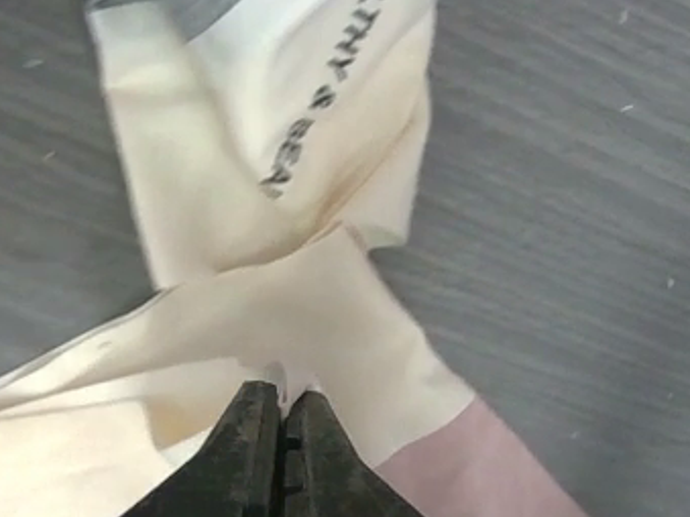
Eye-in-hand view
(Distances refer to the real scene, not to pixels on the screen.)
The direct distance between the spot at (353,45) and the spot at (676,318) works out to 0.13m.
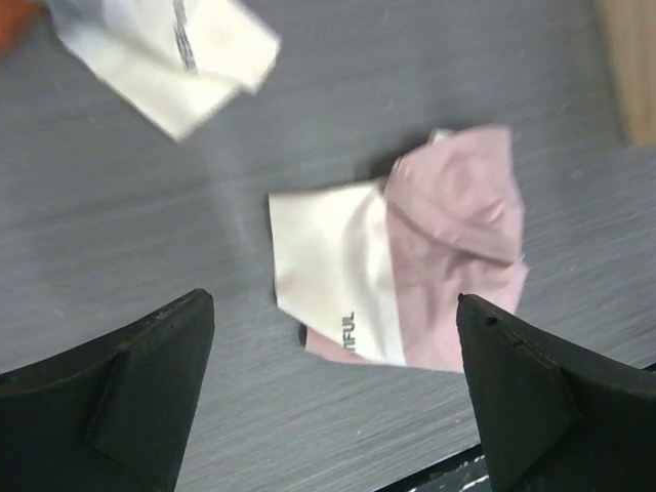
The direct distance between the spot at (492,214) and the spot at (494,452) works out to 0.18m.
